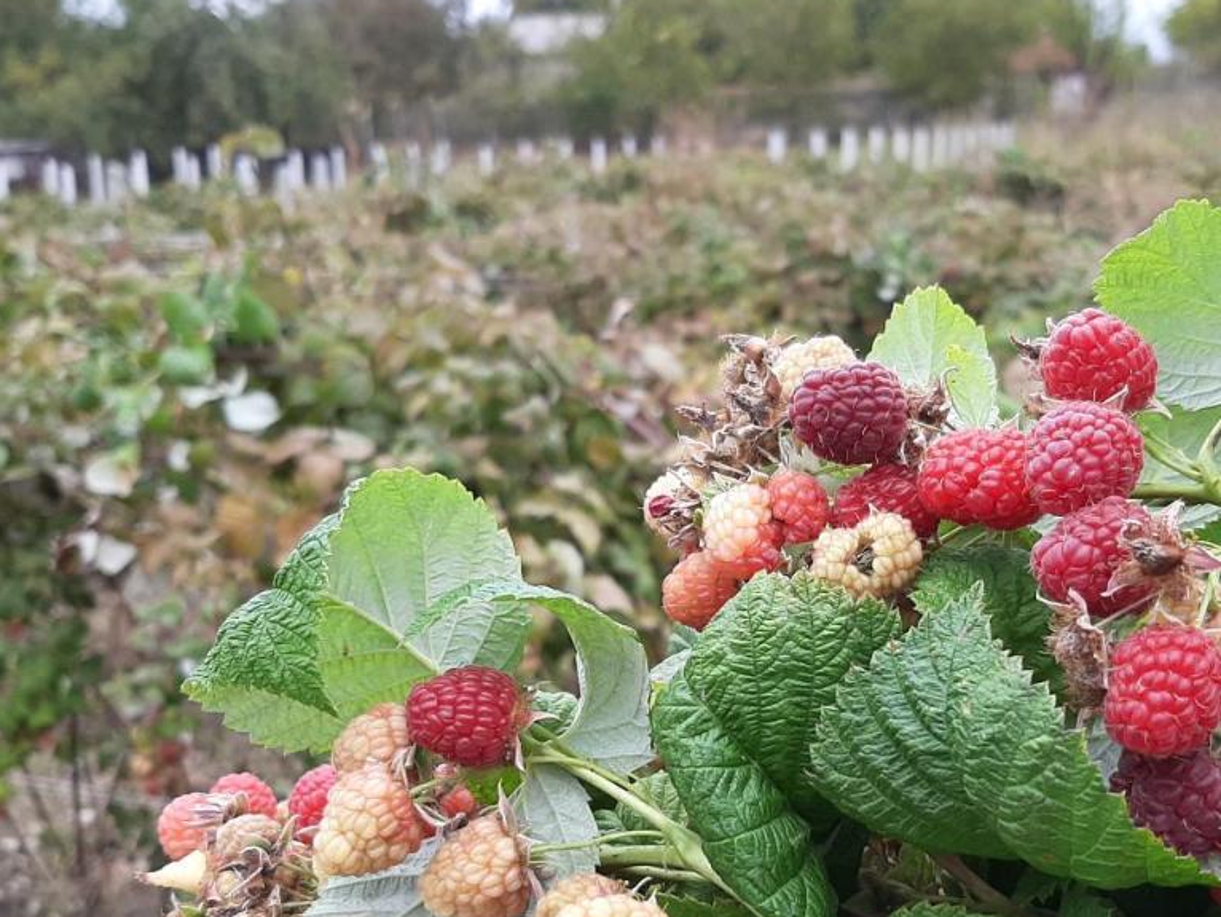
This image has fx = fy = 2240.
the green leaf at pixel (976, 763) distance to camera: 0.309m.
